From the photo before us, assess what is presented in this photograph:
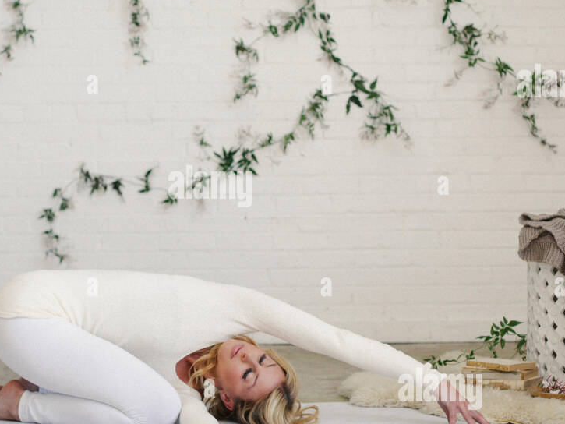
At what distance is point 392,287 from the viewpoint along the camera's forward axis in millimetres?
4543

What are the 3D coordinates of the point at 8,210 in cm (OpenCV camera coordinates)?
(-140, -1, 433)

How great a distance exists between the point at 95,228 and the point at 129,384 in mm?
2114

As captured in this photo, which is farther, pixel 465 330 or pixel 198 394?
pixel 465 330

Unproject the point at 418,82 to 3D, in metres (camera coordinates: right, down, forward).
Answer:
(0.69, -0.67, 4.56)

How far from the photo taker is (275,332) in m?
2.43

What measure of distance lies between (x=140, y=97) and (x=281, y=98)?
72 centimetres

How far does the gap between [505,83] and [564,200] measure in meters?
0.68

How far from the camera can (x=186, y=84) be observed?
4.42m

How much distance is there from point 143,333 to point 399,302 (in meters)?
2.31

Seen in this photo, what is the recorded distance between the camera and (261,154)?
14.6ft

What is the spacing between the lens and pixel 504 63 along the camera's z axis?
457 centimetres

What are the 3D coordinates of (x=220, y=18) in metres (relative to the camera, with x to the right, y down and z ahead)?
(-0.32, -0.99, 4.44)

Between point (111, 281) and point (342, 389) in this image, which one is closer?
point (111, 281)

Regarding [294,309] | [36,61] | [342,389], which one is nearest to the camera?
[294,309]

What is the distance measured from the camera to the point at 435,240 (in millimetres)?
4560

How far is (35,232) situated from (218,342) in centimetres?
215

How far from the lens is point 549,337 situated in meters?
3.12

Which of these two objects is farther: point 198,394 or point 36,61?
point 36,61

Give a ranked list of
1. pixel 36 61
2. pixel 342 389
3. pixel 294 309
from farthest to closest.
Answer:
pixel 36 61 → pixel 342 389 → pixel 294 309

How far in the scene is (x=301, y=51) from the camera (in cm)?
448

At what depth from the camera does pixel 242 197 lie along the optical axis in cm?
446

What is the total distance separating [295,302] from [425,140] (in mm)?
1066
